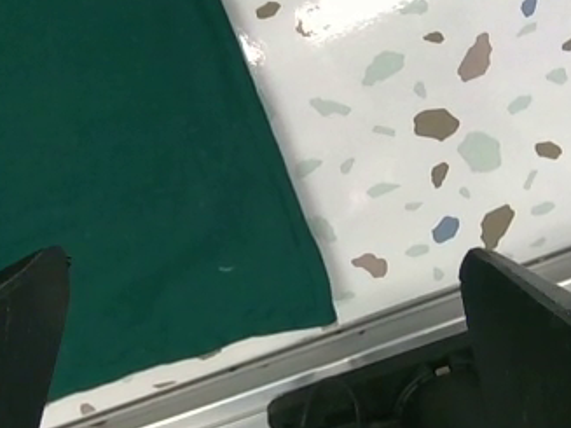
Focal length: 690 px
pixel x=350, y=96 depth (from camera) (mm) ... 308
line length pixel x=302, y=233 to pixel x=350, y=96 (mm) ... 69
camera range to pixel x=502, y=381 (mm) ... 126
